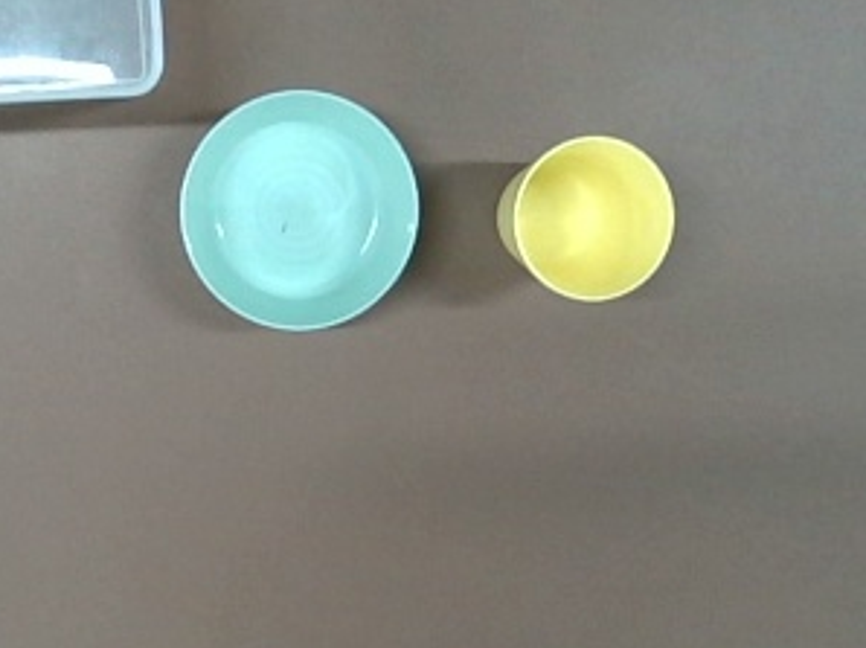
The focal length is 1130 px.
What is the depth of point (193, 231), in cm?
58.9
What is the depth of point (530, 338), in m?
0.62
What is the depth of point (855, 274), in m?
0.62
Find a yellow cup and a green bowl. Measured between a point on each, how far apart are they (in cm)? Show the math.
Yellow cup: pixel (588, 216), depth ≈ 59.6 cm
Green bowl: pixel (297, 210), depth ≈ 60.8 cm
Difference in the image plane ≈ 15.4 cm
Depth difference = 60.8 − 59.6 = 1.2 cm
Straight-line distance = √(difference in the image plane² + depth difference²) = √(15.4² + 1.2²) = 15.4 cm
